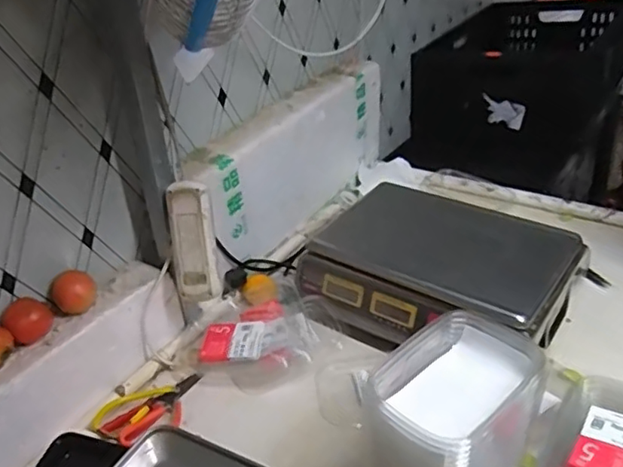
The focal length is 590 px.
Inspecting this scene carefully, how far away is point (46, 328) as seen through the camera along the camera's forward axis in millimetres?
661

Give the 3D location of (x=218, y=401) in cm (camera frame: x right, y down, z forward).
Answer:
(-11.8, 21.4, 74.2)

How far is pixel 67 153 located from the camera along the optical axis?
2.230ft

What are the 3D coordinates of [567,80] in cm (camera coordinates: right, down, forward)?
(54.5, -32.7, 128.8)

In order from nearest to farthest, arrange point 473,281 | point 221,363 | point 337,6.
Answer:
point 221,363 → point 473,281 → point 337,6

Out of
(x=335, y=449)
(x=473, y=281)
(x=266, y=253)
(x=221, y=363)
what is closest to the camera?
(x=335, y=449)

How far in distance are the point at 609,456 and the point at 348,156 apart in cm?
70.7

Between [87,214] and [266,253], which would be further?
[266,253]

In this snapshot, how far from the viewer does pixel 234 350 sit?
2.500ft

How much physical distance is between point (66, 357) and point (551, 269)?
637mm

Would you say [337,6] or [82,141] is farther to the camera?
[337,6]

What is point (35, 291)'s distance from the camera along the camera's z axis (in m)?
0.681

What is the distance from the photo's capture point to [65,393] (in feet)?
2.198

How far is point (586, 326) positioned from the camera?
0.830 meters

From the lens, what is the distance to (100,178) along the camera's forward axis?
0.725 m

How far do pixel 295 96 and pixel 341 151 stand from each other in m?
0.164

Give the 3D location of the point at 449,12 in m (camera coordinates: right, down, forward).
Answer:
(0.350, -0.563, 1.516)

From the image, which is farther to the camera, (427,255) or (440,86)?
(440,86)

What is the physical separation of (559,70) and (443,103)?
0.824ft

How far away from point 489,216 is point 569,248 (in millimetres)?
111

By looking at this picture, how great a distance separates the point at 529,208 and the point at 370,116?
344 millimetres

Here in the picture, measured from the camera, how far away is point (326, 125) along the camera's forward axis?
1.032 meters

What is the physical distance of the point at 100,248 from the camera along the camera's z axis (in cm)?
75.4
